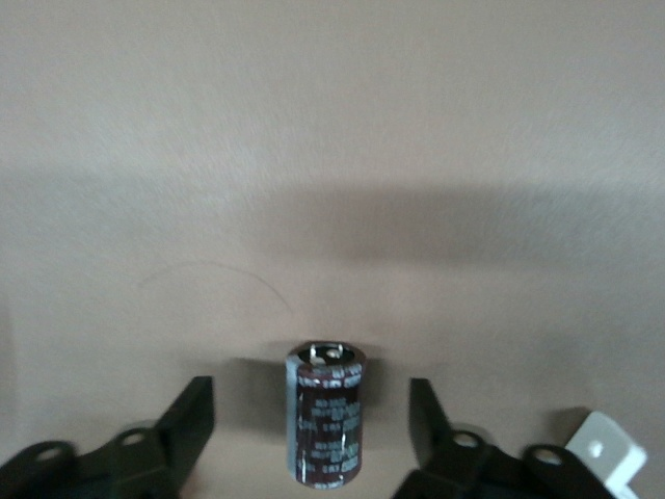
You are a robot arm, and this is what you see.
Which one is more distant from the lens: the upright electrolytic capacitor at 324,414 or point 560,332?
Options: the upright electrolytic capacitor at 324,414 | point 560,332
point 560,332

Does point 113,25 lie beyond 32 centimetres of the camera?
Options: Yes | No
No

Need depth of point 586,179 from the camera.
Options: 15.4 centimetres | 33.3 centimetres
15.4 centimetres

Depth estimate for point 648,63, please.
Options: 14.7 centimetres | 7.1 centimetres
14.7 centimetres

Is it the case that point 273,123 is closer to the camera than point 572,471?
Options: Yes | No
No

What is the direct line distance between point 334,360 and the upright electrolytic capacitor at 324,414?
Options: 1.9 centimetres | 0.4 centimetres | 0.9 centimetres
1.9 centimetres

